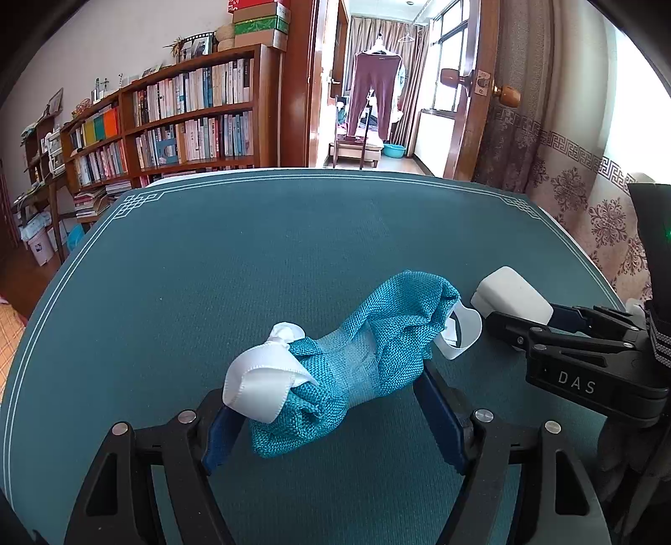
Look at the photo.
Question: Work out how far point (283, 392) is from the camera's viewpoint. Report lengths in millimeters.
Answer: 70 millimetres

Question: I need to know which is nearer the camera, point (326, 367) or the sponge at (510, 295).
Answer: point (326, 367)

Question: What depth does the camera see the teal woven pouch at (361, 361) at, in millimeters?
Answer: 94 millimetres

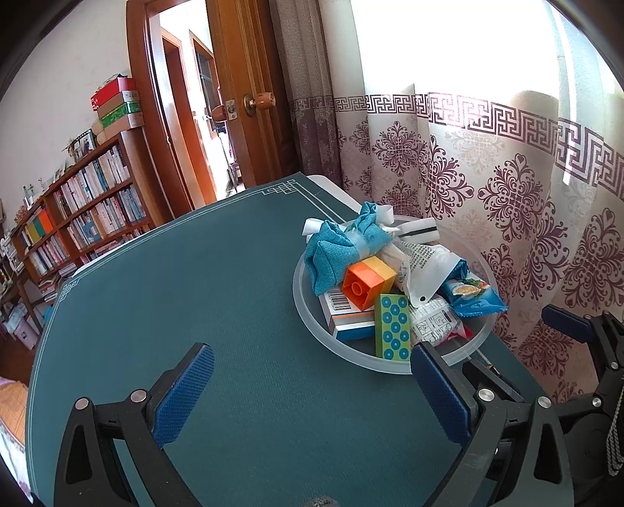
Question: Work out how far the orange-yellow brick at (369, 280) is from the camera's viewpoint. Report lengths in millimeters.
Answer: 205 millimetres

Question: I need to know which is nearer the camera, the blue snack packet at (472, 296) or point (464, 208).
Answer: the blue snack packet at (472, 296)

Question: What depth does the camera see the wooden door at (242, 97) at, in millimeters?
Answer: 485 millimetres

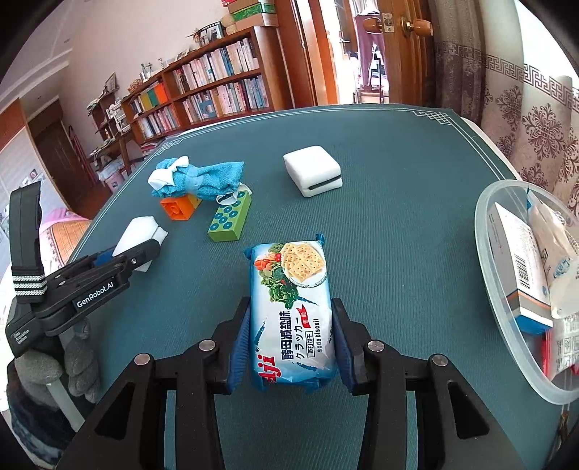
Question: Work out how far the blue-and-white soda biscuit packet at (291, 289) is from the camera's viewpoint. Report lengths in millimeters.
Answer: 110 millimetres

Question: I need to know which is nearer the camera, point (408, 365) or point (404, 234).
Answer: point (408, 365)

Question: What depth does the camera see point (357, 428) at, in millimeters?
Answer: 93 millimetres

